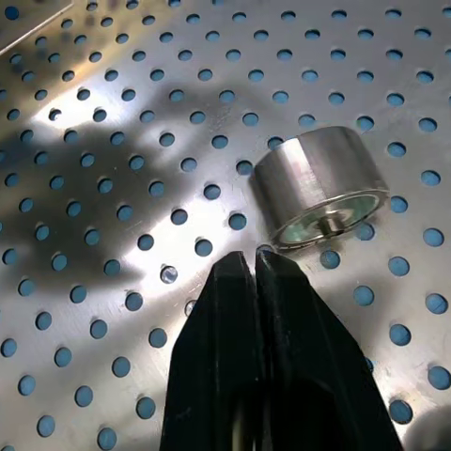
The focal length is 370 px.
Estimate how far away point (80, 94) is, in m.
0.167
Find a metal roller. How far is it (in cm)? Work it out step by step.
Location: (319, 183)
Endpoints: (262, 204), (375, 166)
Size in pixels = √((375 − 262)² + (204 − 166)²) = 119 px
Physical size ≈ 3.3 cm
Distance from the camera = focal length × physical size / size in pixels = 370 × 3.3 / 119 = 10.3 cm
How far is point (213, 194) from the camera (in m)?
0.138
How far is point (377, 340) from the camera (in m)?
0.112
